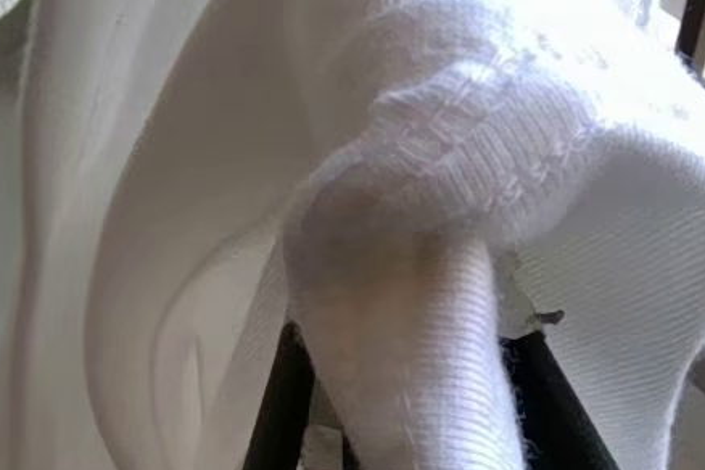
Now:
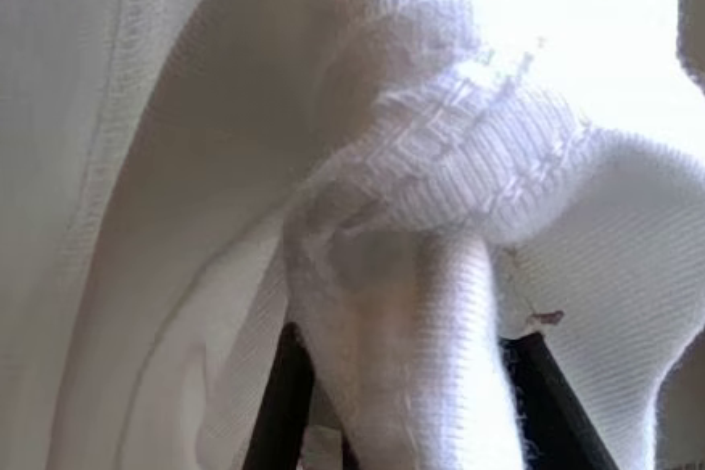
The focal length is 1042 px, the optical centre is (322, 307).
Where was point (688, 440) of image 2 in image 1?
out of view
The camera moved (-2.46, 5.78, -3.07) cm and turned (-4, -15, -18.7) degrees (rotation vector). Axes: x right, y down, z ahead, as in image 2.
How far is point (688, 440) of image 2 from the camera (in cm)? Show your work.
Match in image 1: out of view, so can't triangulate
Depth ≈ 107.2 cm
